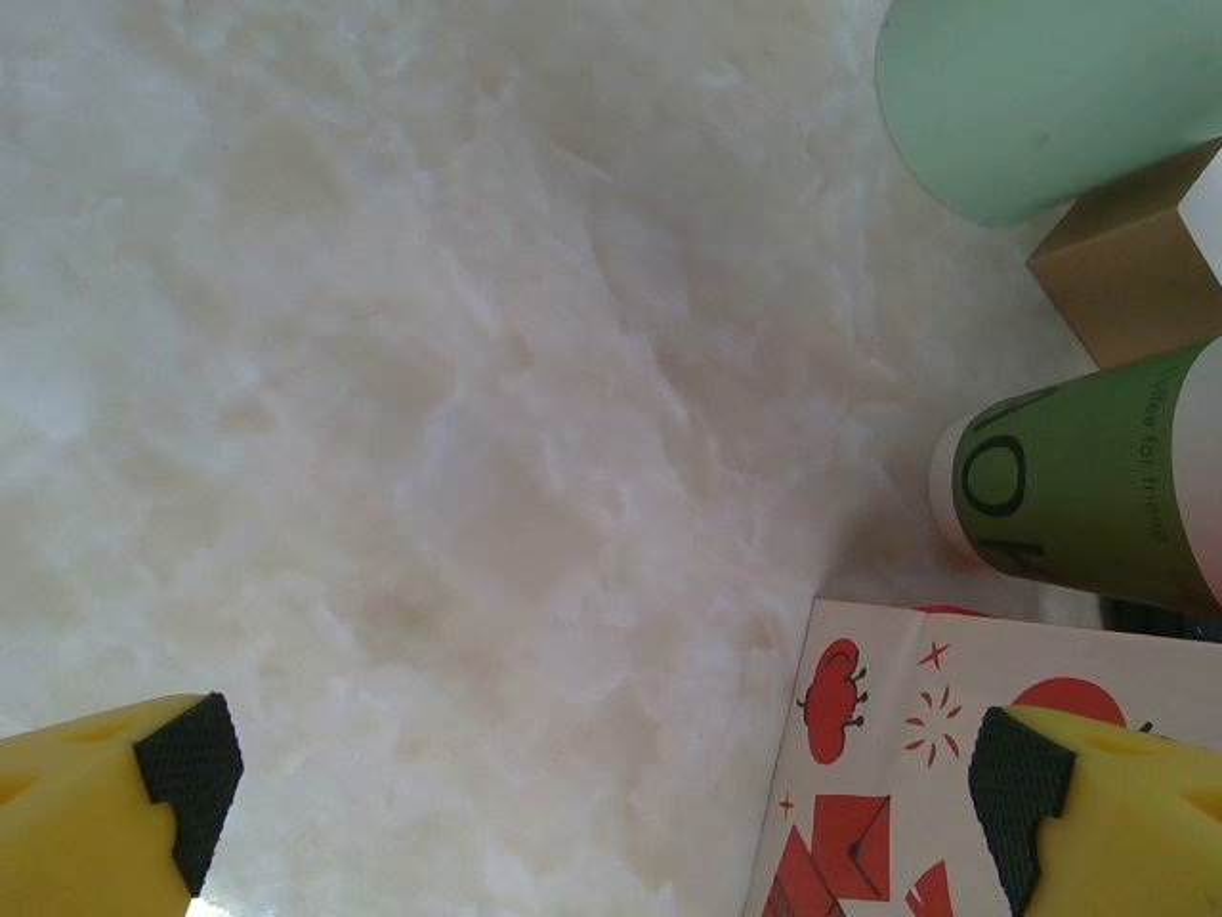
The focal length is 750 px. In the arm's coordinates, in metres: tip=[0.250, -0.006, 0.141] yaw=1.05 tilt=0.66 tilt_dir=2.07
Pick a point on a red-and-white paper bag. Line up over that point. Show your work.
Red-and-white paper bag: at (917, 784)
Where the gripper would land: (432, 624)
Gap right in the picture ≈ 0.108 m
Gap up in the picture ≈ -0.035 m
Picture right, in the arm's axes = (cos(yaw), sin(yaw)) = (cos(1.05), sin(1.05)) = (0.498, 0.867)
Picture up, in the arm's axes = (-sin(yaw), cos(yaw)) = (-0.867, 0.498)
Move = gap right · picture right + gap up · picture up = 0.108 · (0.498, 0.867) + (-0.035) · (-0.867, 0.498) = (0.084, 0.076) m
Goal = tip + move = (0.250, -0.006) + (0.084, 0.076) = (0.334, 0.070) m
Distance to move = √(0.084² + 0.076²) = 0.113 m
Lined up to begin with (within 0.02 m)? 0.113 ≥ 0.02, so no
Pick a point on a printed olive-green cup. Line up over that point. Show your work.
Printed olive-green cup: at (1098, 478)
Where the gripper would land: (432, 624)
Gap right in the picture ≈ 0.170 m
Gap up in the picture ≈ 0.042 m
Picture right, in the arm's axes = (cos(yaw), sin(yaw)) = (cos(1.05), sin(1.05)) = (0.498, 0.867)
Picture up, in the arm's axes = (-sin(yaw), cos(yaw)) = (-0.867, 0.498)
Move = gap right · picture right + gap up · picture up = 0.170 · (0.498, 0.867) + 0.042 · (-0.867, 0.498) = (0.048, 0.168) m
Goal = tip + move = (0.250, -0.006) + (0.048, 0.168) = (0.298, 0.162) m
Distance to move = √(0.048² + 0.168²) = 0.175 m
Lined up to begin with (within 0.02 m)? 0.175 ≥ 0.02, so no
